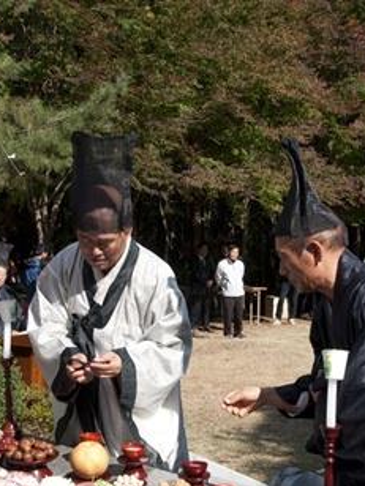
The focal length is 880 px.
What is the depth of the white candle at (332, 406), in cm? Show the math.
Edges: (332, 379), (331, 428)
Real span ~ 16.4 cm
Span in pixels = sqrt((332 - 331)**2 + (428 - 379)**2) = 49 px
Depth = focal length * real span / span in pixels = 880 * 16.4 / 49 = 294.5 cm
